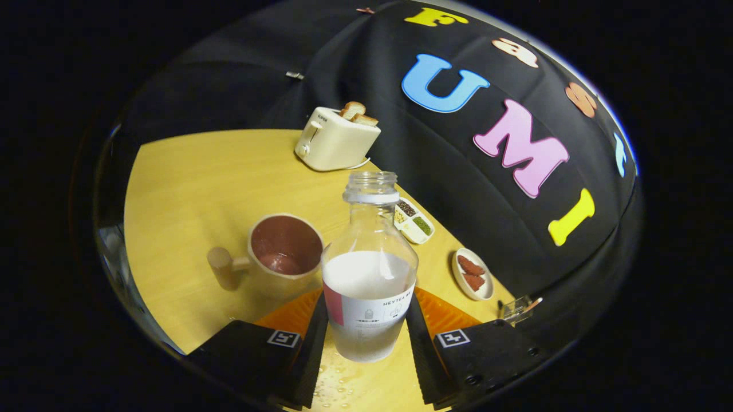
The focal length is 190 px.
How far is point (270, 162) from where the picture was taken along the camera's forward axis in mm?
405

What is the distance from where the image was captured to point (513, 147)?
19.72 inches

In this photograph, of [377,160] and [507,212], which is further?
[377,160]

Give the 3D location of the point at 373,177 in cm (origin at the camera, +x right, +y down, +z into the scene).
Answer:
(0.1, -2.1, 9.4)

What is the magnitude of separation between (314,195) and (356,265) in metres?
0.322

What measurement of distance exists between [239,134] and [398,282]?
2.157ft

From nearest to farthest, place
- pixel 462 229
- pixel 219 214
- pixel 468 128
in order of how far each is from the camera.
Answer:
pixel 219 214
pixel 468 128
pixel 462 229

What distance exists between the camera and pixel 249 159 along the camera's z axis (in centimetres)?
37.9

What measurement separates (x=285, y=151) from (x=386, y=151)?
1.363ft

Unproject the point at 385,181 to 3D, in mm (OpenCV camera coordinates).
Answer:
(7, -19, 96)

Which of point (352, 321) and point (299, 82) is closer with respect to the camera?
point (352, 321)

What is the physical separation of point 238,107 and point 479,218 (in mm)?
1277

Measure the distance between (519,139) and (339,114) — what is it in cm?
63.9

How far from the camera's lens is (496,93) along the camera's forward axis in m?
0.443

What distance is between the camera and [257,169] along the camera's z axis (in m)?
0.361

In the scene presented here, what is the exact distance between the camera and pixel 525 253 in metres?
0.589

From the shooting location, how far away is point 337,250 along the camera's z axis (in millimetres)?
100

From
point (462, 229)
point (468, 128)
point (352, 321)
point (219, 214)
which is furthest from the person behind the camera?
point (462, 229)

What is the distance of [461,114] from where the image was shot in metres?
0.551

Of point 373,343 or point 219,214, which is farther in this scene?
point 219,214

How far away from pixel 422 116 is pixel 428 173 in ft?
0.865

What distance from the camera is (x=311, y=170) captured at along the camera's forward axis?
0.465 m

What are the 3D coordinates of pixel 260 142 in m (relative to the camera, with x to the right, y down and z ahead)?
(-0.341, -0.253, 0.467)
